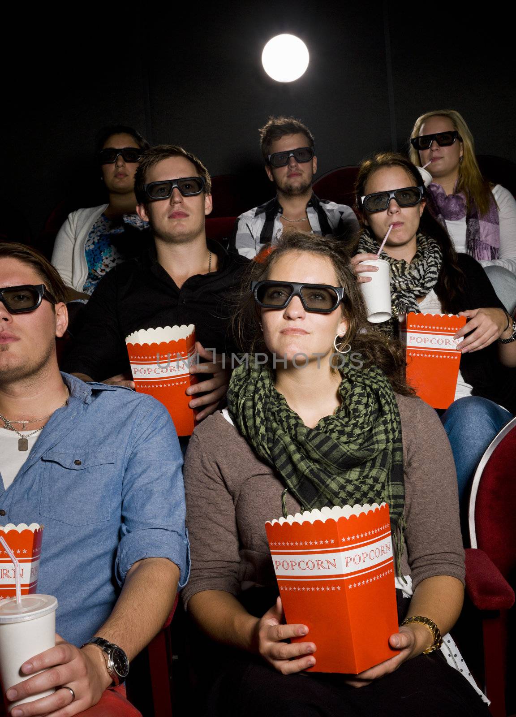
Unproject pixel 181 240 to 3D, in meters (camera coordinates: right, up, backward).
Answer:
(-0.29, 0.44, -2.45)

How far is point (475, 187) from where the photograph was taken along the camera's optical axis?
3232 mm

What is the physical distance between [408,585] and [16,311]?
41.4 inches

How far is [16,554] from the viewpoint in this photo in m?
1.06

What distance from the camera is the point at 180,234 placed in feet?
7.91

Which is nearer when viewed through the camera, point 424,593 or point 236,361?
point 424,593

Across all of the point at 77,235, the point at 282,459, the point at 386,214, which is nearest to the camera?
the point at 282,459

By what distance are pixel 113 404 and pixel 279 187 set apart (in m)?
2.12

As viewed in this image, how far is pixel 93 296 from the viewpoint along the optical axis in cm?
249

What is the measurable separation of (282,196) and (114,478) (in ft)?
7.46

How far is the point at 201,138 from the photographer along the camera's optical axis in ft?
15.9

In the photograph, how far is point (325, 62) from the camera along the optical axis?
4.84 metres

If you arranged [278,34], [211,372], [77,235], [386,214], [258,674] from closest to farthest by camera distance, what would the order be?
[258,674]
[211,372]
[386,214]
[77,235]
[278,34]

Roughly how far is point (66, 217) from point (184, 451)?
2.73 meters

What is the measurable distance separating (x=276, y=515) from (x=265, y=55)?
166 inches

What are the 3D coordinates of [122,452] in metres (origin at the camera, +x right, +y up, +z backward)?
(-0.29, -0.20, -1.39)

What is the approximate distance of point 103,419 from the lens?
1.45m

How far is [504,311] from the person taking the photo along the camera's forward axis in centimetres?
216

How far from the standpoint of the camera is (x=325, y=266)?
1.57 metres

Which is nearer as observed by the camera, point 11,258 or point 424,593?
point 424,593

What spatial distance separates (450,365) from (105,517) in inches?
40.9

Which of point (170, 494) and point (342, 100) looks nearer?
point (170, 494)

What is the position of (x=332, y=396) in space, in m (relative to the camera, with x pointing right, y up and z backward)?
(0.17, -0.09, -1.52)
